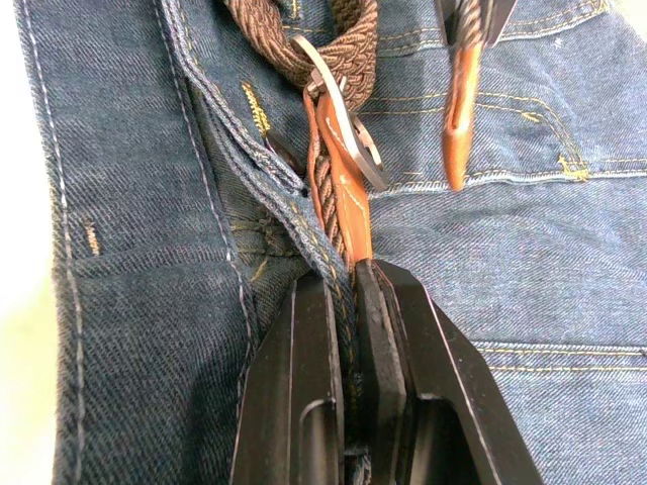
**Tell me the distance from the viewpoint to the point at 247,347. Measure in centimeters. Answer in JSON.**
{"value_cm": 8.8}

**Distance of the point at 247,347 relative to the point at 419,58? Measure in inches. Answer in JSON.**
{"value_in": 5.5}

